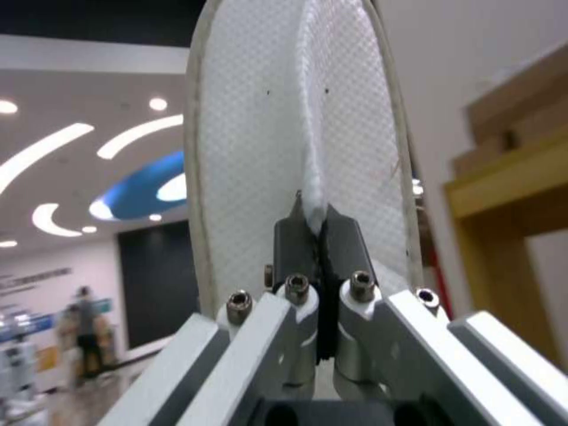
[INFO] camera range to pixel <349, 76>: 7.2 in
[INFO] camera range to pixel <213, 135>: 7.0 in
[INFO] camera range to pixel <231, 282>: 6.0 in
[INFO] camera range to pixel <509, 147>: 31.9 in
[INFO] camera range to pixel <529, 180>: 30.7 in
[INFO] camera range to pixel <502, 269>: 39.9 in
